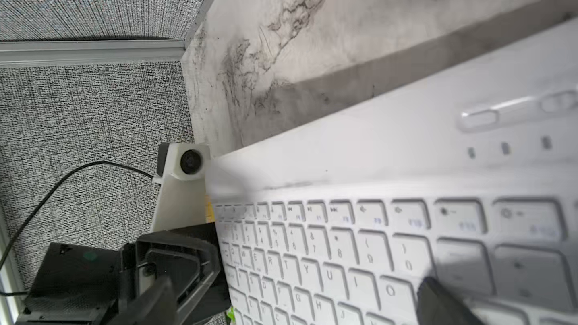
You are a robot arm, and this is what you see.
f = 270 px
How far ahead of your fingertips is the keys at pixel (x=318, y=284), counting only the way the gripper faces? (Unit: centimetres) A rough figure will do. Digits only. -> 3
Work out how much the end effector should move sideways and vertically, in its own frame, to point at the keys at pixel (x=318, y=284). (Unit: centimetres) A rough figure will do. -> 1 right; 3 down
